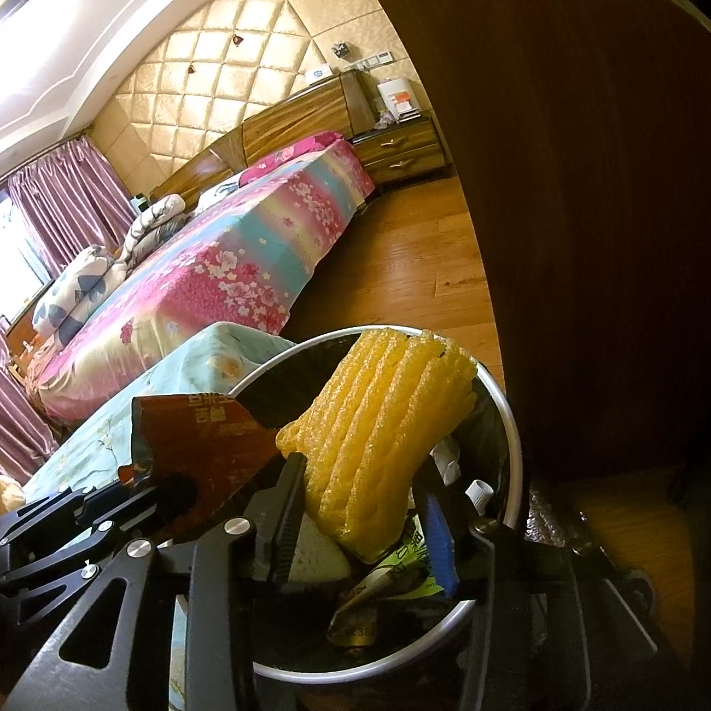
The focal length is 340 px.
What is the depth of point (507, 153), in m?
0.233
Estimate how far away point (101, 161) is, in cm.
201.8
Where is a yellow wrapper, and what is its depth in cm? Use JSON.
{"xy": [397, 393], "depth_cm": 11.0}
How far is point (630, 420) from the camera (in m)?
0.392
